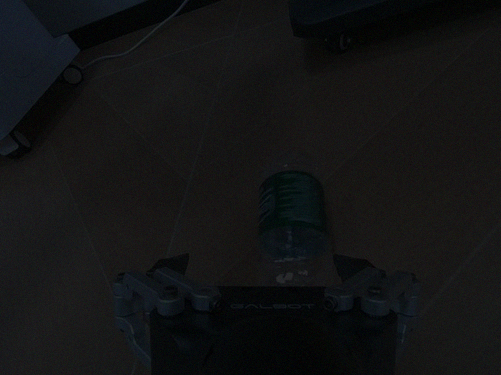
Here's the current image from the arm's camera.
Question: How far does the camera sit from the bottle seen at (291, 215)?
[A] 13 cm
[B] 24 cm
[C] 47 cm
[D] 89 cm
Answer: [B] 24 cm

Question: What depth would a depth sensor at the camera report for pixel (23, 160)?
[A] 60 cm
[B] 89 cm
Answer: [A] 60 cm

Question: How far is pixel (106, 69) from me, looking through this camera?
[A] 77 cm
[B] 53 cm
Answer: [A] 77 cm

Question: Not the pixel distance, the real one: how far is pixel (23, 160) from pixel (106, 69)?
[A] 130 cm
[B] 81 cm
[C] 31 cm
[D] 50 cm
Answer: [C] 31 cm

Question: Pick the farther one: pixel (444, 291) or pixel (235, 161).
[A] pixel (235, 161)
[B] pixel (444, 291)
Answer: [A] pixel (235, 161)

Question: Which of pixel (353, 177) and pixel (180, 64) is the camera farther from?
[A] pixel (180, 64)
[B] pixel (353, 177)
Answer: [A] pixel (180, 64)

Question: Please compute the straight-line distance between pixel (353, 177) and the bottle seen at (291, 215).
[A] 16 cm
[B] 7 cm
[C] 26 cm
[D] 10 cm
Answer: [D] 10 cm

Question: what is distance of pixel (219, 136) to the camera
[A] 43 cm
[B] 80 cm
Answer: [A] 43 cm

